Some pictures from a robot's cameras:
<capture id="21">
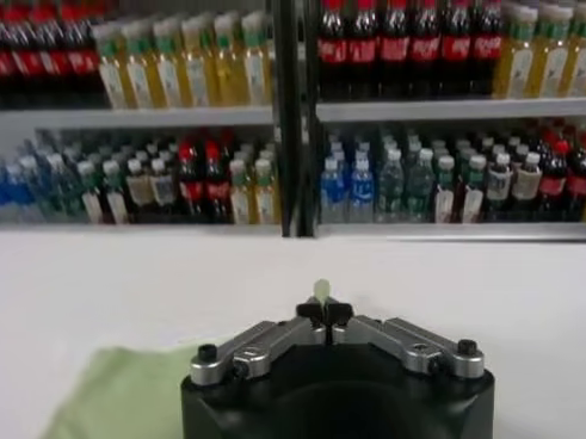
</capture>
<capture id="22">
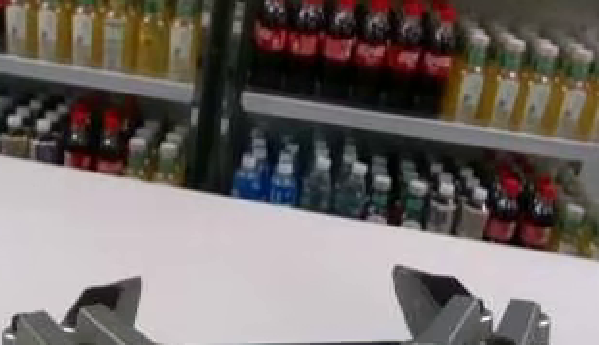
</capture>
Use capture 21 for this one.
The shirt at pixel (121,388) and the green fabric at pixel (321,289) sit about 12.6 centimetres from each other.
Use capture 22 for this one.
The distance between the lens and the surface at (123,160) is 143.5 centimetres.
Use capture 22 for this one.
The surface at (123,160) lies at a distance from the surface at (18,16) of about 38.8 centimetres.
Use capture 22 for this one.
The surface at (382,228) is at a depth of 67.0 centimetres.
